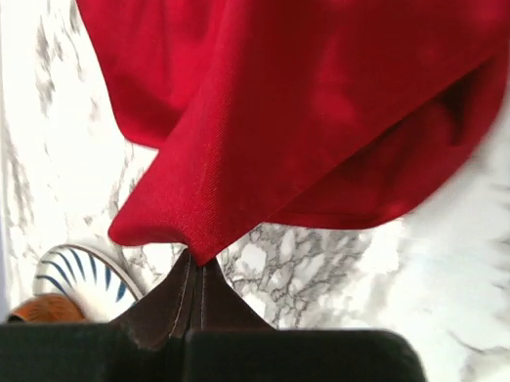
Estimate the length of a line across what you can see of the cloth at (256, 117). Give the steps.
Real size ≈ 25.1 cm
Edges: (116, 117), (493, 117)
Size in pixels = 493 - 116 = 377 px
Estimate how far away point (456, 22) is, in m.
0.179
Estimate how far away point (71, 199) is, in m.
0.400
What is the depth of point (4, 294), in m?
0.560
